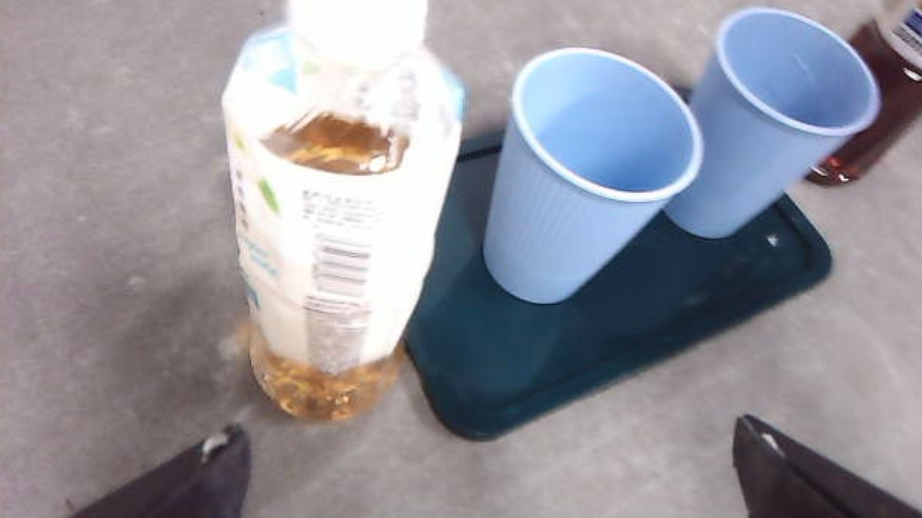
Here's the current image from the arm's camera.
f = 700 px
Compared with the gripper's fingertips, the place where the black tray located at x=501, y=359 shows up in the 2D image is higher.
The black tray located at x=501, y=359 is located 22.0 cm from the end effector's fingertips.
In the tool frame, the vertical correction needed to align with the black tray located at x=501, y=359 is 8.9 cm down.
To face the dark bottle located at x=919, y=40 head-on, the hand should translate 22.3 cm to the right and 5.6 cm up.
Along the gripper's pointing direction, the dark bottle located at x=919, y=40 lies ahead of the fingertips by 28.5 cm.
